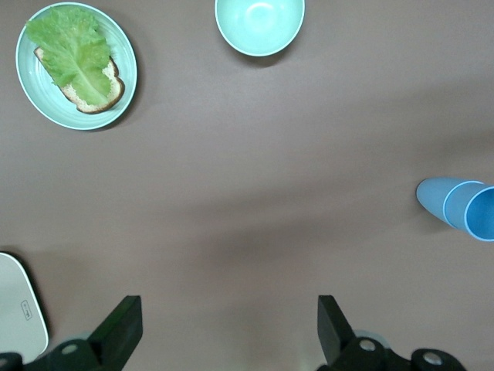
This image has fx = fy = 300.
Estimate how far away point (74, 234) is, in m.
0.574
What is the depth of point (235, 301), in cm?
60.0
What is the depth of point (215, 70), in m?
0.510
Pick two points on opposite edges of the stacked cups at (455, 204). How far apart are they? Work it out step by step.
Actual span: about 7.9 cm
Edges: (453, 227), (459, 178)
Span in the image = sqrt((459 - 453)^2 + (227 - 178)^2) = 49 px
